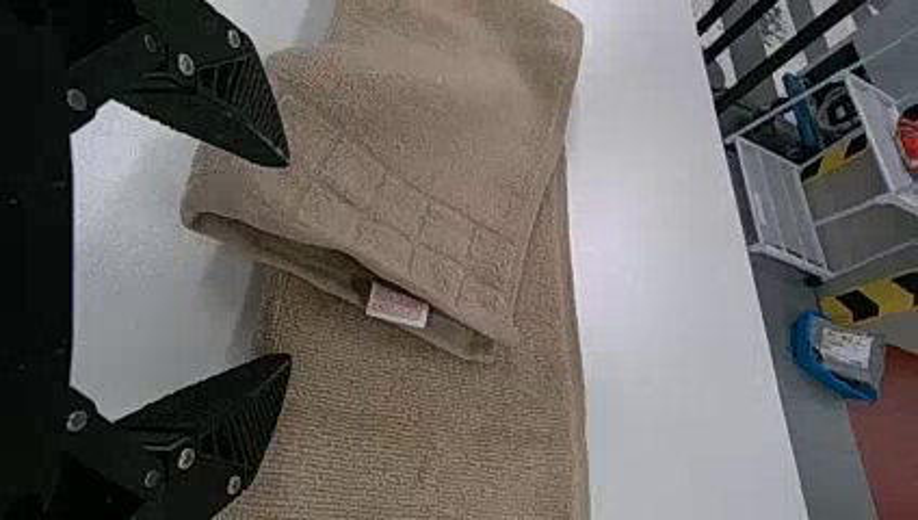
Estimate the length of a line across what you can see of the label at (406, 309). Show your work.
True span ~ 2.8 cm
Opposite edges: (369, 298), (427, 316)
Apparent span = sqrt((427 - 369)**2 + (316 - 298)**2) = 61 px
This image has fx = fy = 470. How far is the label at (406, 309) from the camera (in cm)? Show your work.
Depth = focal length * true span / apparent span = 470 * 2.8 / 61 = 21.6 cm
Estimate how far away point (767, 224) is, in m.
1.778
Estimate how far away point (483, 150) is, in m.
0.283
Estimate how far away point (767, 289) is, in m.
1.740
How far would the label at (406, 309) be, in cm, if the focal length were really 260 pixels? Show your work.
Depth = focal length * true span / apparent span = 260 * 2.8 / 61 = 11.9 cm
